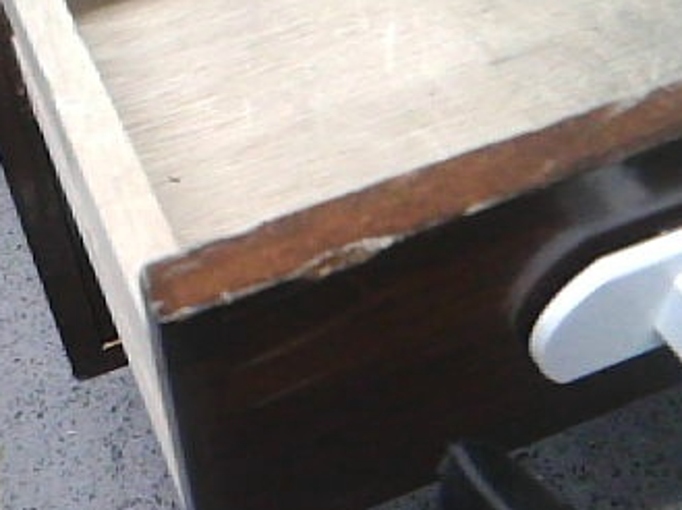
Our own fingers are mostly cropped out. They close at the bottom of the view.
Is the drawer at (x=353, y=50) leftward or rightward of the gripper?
Right.
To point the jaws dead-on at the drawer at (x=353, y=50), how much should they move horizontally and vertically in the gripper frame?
37 millimeters to the right, 22 millimeters up.
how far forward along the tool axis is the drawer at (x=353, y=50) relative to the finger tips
154 millimeters.
